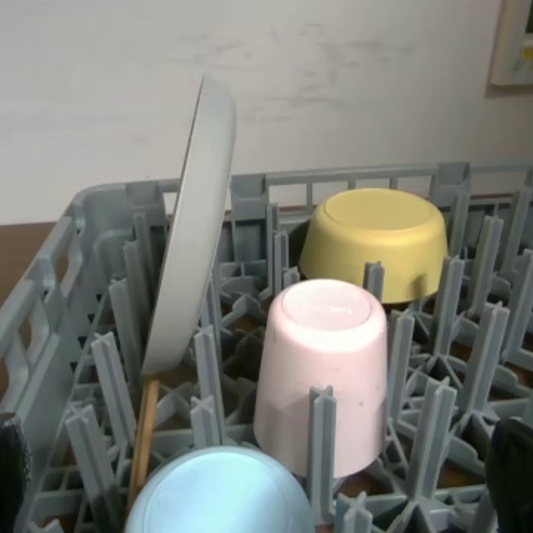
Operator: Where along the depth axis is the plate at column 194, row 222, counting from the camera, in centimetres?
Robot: The depth is 22.9 centimetres.
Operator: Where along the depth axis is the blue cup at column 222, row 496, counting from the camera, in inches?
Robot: Estimated at 6.2 inches.
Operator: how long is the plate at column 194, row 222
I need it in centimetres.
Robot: About 15.4 centimetres.
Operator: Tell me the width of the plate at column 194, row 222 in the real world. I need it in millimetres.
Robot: Best guess: 23 millimetres.
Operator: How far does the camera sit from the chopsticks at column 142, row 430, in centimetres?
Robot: That's 28.8 centimetres.
